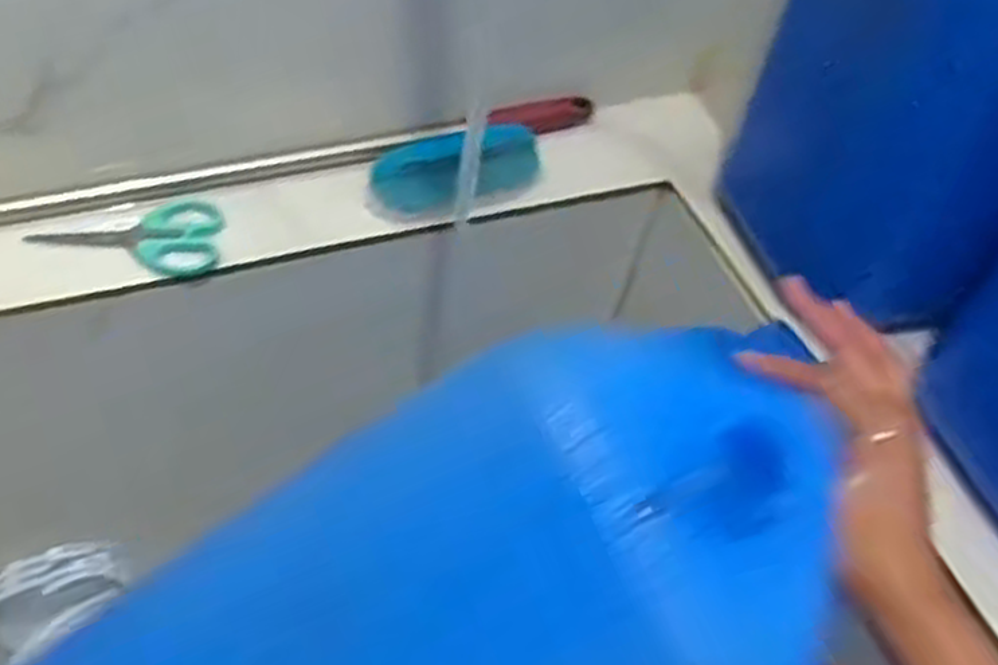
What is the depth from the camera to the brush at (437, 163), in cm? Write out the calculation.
Edges: (368, 188), (538, 152)
Physical span across the line of sight ≈ 11.9 cm
Span in the image = sqrt((538 - 368)^2 + (188 - 152)^2) = 174 px
Focal length ≈ 1040 px
Distance = focal length * physical span / span in the image = 1040 * 11.9 / 174 = 71.1 cm
